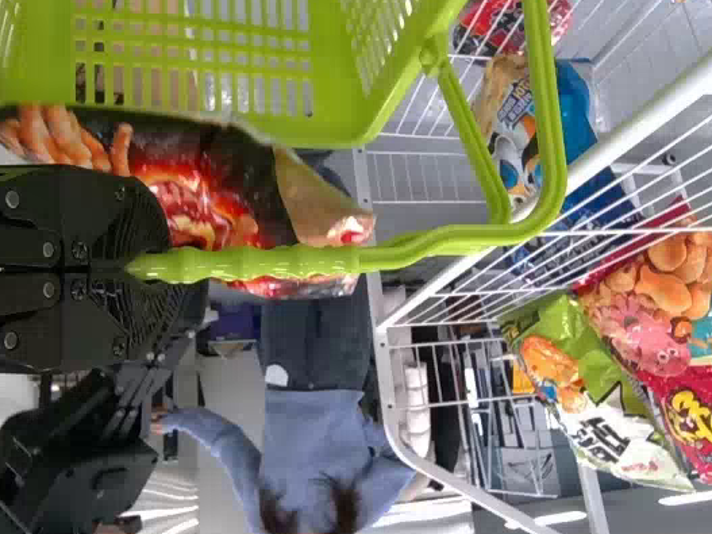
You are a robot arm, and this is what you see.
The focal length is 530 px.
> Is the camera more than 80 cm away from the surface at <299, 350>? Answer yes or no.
yes
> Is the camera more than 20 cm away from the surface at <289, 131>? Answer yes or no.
yes
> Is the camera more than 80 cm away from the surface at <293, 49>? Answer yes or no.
no
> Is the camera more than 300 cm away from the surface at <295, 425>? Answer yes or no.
no
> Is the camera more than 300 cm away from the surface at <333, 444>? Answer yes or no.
no
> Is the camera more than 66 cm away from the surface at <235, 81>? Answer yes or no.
no
